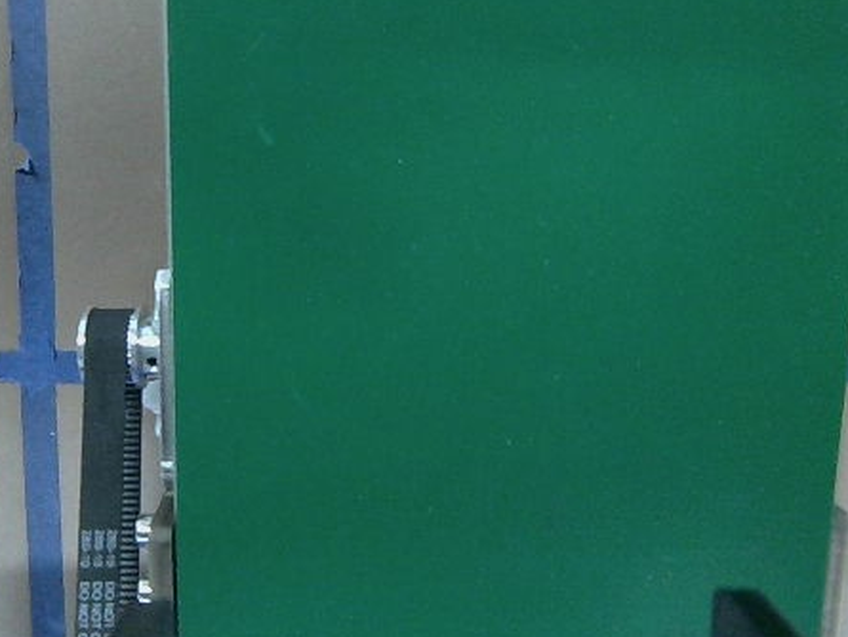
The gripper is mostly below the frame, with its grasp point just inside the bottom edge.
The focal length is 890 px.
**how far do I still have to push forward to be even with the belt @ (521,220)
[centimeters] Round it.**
That'd be 4 cm.

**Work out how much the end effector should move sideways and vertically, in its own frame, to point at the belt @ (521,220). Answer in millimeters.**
Move 20 mm right and 70 mm up.

